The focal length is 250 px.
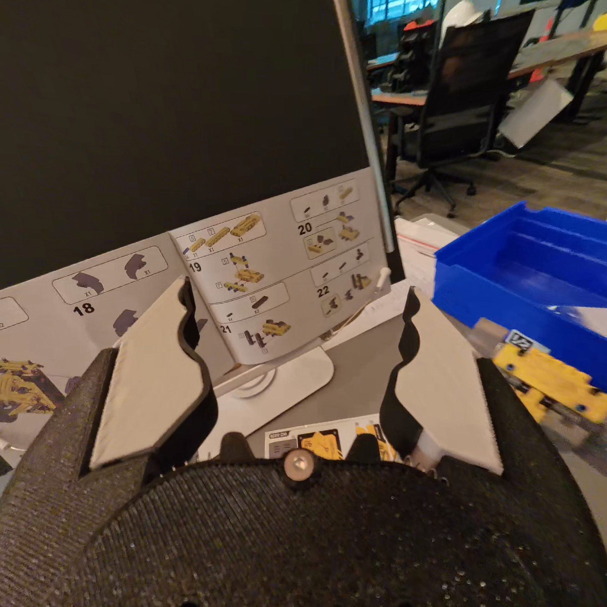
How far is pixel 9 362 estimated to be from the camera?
17.8 centimetres

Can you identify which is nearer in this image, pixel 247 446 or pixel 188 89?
pixel 247 446

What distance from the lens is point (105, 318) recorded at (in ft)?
0.612

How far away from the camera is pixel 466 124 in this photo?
1.618 metres

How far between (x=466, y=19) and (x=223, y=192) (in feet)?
7.524

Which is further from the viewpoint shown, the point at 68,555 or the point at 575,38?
the point at 575,38

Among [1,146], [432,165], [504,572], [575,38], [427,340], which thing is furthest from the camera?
[575,38]

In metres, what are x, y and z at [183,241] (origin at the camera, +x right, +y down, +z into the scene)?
(-0.088, -0.046, 0.186)

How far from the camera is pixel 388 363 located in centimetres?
36.8

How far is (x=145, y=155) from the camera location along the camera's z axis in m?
0.167

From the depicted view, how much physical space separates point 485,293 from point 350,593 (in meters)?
0.370

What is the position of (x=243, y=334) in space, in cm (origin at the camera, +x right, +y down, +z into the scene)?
(-5.1, 2.6, 21.7)

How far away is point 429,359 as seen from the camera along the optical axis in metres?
0.082

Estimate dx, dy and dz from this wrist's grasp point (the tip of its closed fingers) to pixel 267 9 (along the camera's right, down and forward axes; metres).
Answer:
(-0.024, -0.184, 0.019)

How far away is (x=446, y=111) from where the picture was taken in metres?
1.546

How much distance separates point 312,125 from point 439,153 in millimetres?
1977

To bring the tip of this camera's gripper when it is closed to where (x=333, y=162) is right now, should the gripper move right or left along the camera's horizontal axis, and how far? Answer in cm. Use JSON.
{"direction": "right", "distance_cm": 2.5}

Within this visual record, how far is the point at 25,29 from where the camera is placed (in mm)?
135

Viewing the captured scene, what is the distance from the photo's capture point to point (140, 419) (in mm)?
64

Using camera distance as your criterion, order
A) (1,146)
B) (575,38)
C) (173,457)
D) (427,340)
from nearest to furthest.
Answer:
(173,457) → (427,340) → (1,146) → (575,38)

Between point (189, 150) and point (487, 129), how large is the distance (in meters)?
2.221

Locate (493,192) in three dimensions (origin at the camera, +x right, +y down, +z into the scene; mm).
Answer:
(1529, -896, 2047)

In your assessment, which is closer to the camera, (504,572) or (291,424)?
(504,572)

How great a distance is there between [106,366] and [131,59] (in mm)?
187

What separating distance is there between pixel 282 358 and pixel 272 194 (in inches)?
5.56

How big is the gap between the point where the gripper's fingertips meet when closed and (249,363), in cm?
11.3

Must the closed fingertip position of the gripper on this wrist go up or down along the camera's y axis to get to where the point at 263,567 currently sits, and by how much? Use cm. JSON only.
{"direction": "down", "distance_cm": 5.5}
